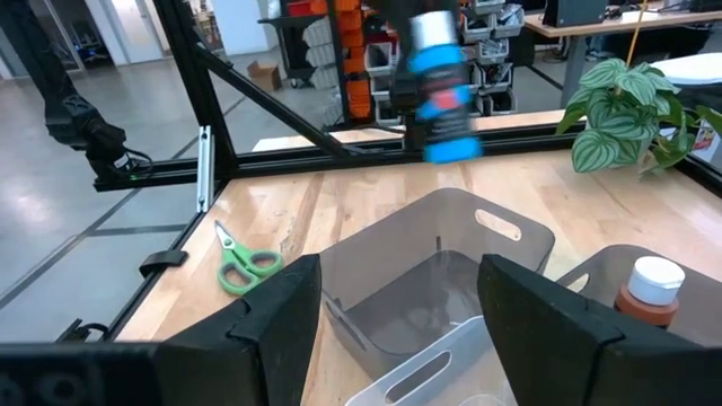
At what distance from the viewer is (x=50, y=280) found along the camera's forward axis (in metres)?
1.923

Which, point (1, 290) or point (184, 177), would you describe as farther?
point (1, 290)

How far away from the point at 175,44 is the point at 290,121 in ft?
0.676

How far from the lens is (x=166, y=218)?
2333mm

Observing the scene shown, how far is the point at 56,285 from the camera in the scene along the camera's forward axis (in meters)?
1.869

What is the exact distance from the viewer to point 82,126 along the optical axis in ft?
2.082

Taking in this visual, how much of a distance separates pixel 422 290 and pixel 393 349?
0.079 metres

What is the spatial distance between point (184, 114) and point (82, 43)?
2.955 m

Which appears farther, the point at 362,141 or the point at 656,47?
the point at 656,47

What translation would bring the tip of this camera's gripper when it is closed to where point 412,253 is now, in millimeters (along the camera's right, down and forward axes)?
(48, 37, 307)

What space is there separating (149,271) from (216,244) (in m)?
0.091

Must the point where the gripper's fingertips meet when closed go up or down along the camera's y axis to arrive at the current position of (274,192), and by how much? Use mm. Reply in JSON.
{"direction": "up", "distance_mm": 40}

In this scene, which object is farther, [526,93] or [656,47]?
[526,93]

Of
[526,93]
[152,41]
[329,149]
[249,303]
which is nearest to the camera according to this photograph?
[249,303]

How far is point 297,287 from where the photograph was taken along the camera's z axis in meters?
0.082

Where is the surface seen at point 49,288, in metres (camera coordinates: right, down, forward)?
(-1.609, 0.431, 1.860)

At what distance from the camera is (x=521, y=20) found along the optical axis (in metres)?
1.914

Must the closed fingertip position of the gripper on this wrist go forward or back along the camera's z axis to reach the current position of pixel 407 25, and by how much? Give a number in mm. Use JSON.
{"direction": "forward", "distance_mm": 132}

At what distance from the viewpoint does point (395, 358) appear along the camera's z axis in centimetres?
24.2

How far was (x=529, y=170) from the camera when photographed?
578 millimetres

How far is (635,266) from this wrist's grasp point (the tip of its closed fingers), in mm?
222

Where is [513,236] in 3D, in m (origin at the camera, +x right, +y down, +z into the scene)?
(0.158, 0.033, 0.374)

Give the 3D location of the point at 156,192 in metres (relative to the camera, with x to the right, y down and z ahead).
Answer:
(-1.514, -0.092, 2.679)

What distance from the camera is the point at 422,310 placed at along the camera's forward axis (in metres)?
0.373

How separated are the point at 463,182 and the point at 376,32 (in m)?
2.193

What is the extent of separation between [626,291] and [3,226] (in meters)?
3.487

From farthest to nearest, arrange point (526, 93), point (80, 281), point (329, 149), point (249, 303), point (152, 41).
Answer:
point (152, 41) → point (526, 93) → point (80, 281) → point (329, 149) → point (249, 303)
